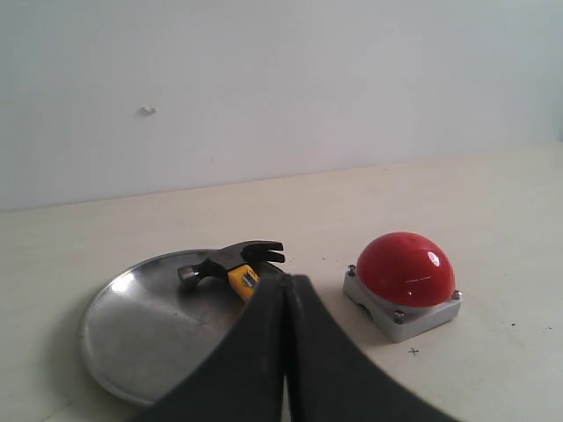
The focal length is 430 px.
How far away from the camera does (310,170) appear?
728 millimetres

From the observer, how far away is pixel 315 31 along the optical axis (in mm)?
615

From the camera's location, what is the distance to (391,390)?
67mm

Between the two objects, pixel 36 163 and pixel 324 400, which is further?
pixel 36 163

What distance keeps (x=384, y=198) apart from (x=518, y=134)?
41.7cm

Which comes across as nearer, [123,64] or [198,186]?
[123,64]

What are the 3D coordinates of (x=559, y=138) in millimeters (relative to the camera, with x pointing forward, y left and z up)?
(958, -613, 116)

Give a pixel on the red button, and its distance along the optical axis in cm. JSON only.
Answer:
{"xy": [405, 270], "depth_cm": 38.7}

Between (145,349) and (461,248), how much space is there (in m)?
0.387

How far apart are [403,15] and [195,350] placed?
556 millimetres

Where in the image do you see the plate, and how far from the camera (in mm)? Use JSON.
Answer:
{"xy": [142, 326], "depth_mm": 387}

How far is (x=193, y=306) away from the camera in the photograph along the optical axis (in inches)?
16.41

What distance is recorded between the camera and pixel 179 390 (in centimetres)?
6.6

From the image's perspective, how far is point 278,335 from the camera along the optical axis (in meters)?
0.087

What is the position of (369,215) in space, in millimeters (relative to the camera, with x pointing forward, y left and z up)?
(609, -125, -34)

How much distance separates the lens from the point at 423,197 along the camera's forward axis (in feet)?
2.218

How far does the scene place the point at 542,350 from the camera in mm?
390

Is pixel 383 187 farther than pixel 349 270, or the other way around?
pixel 383 187

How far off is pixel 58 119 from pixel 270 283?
520 mm
